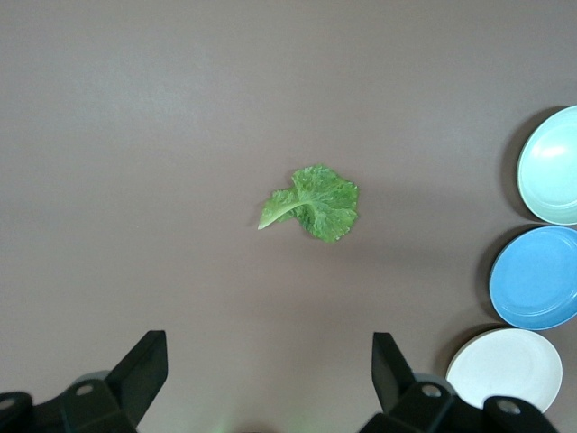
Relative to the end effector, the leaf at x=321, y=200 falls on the right.
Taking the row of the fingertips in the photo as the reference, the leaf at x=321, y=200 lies above it.
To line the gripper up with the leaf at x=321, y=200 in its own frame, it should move 59 mm to the right and 58 mm up.
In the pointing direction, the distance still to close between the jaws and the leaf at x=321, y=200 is 421 mm.
